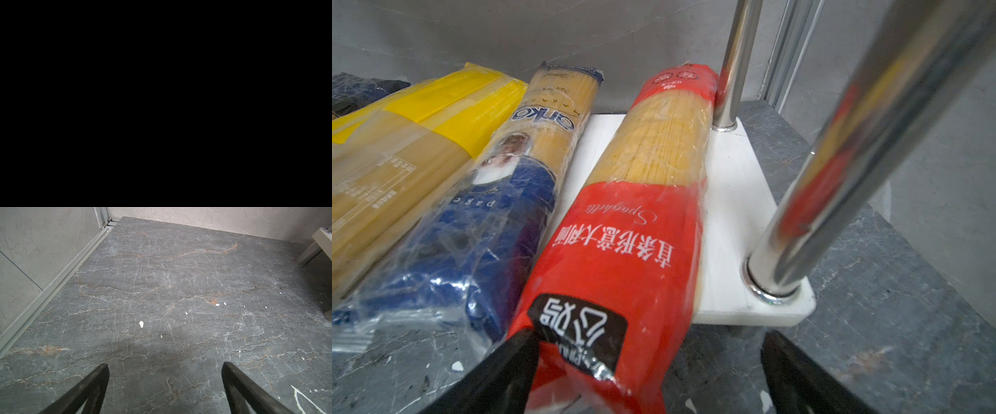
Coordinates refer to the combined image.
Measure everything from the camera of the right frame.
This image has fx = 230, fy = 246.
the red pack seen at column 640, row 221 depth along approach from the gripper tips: 1 inch
